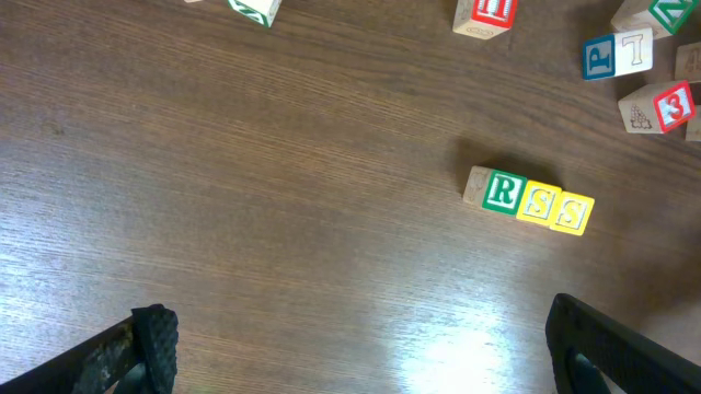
Along the gripper's axis, how far is the yellow cube @ (573, 206) ahead of the jaws in mm? Just the number.
Answer: 169
Tell me which way, left or right, the TCP should go for the yellow cube @ (573, 206).
Answer: right
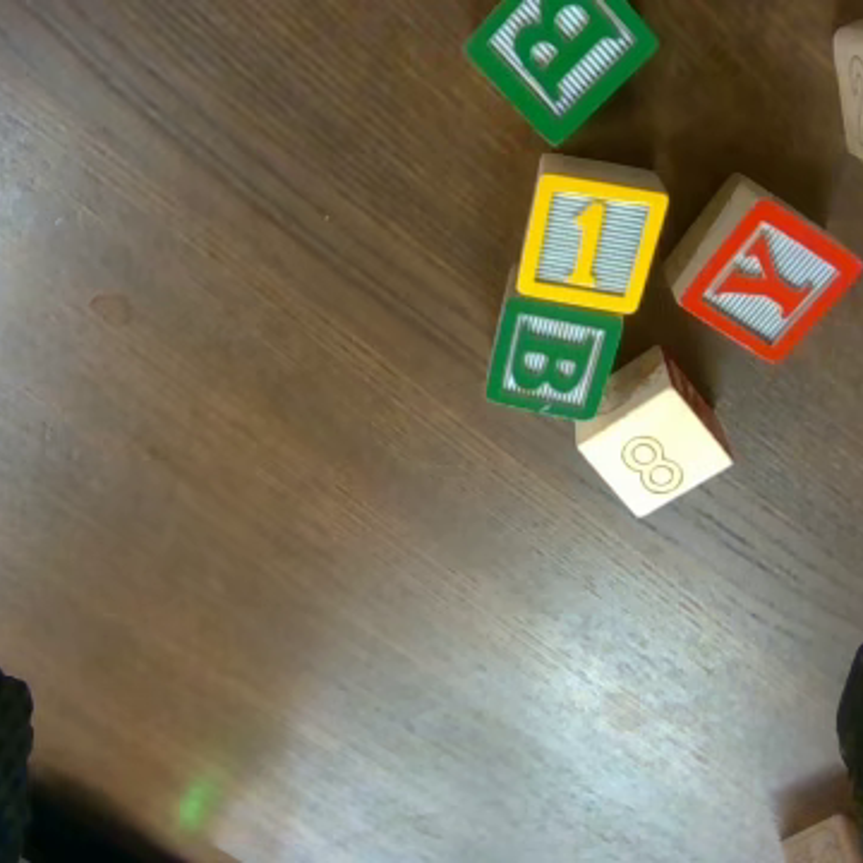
Along the gripper's axis, how far is the yellow cube @ (598, 202) ahead of the jaws in mm? Just the number.
Answer: 115
Tell me which way, left or right, the TCP should go for the yellow cube @ (598, 202).
Answer: right
